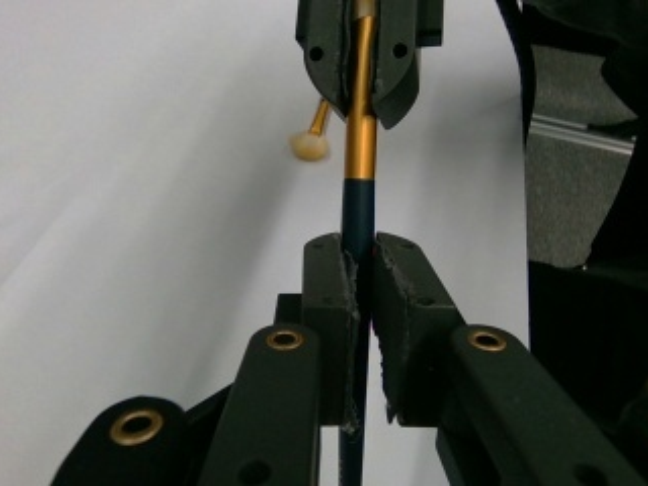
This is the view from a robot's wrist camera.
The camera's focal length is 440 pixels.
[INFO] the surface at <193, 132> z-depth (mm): 301
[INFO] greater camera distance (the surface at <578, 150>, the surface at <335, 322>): surface at <578, 150>
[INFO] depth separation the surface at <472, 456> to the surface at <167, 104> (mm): 252
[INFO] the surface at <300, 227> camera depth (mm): 261
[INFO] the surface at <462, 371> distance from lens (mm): 64
